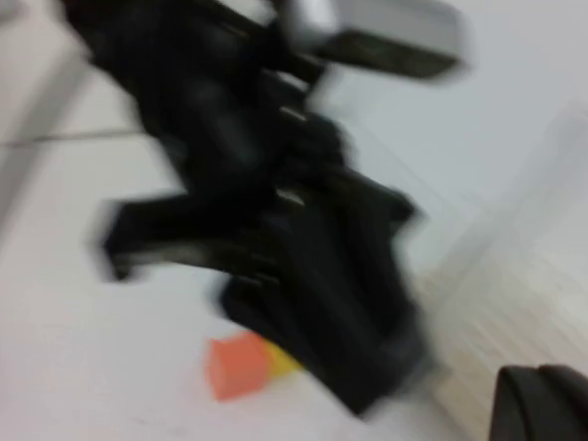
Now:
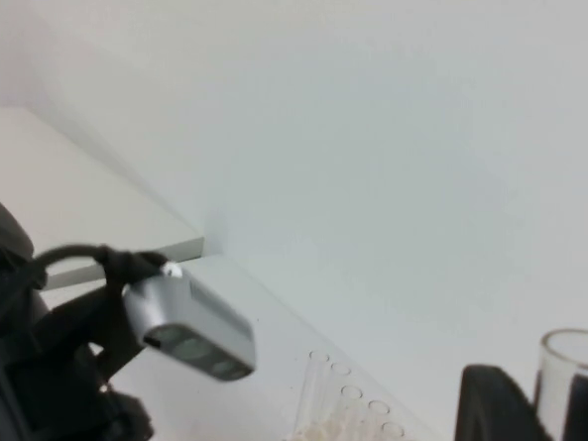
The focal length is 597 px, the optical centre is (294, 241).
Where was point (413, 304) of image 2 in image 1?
[529, 142]
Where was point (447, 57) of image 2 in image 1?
out of view
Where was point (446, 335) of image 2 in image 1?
[562, 174]
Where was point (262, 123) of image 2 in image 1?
out of view
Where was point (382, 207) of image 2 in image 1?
[507, 32]
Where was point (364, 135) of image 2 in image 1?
out of view
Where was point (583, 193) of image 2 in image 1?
out of view
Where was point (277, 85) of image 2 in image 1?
out of view
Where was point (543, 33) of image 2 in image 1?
out of view
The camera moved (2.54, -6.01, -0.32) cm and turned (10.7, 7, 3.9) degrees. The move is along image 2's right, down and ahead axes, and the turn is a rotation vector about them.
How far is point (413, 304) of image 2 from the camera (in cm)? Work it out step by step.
Same point in image 1: (529, 142)
Lens distortion: small
With the camera's turn undone = (529, 142) rotated by (-10.7, -7, -3.9) degrees = (442, 244)
Disparity in y = 244 − 304 = -60 px
Pixels from centre = 244 − 241 = 3 px
Depth = (focal length × move down − pixels from centre × move ahead) ÷ disparity = (597 × (-6.01) − 3 × (-0.32)) ÷ (-60) = (-3587.97 − (-0.96)) ÷ (-60) = -3587.01 ÷ (-60) = 59.8 cm
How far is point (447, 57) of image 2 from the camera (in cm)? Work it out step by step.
Same point in image 1: out of view, so can't triangulate
Depth ≈ 51.8 cm
